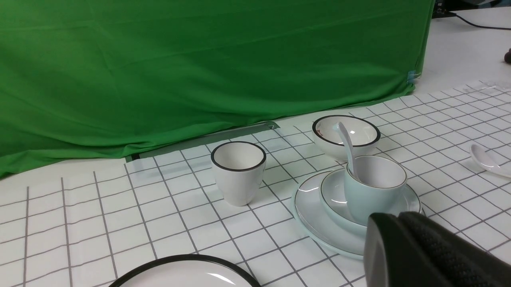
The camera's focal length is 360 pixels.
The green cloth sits 0.567 metres from the camera.
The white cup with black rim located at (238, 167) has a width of 0.067 metres.
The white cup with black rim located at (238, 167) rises 0.076 metres from the table.
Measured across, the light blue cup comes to 0.081 metres.
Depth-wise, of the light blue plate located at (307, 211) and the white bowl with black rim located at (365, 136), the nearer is the light blue plate.
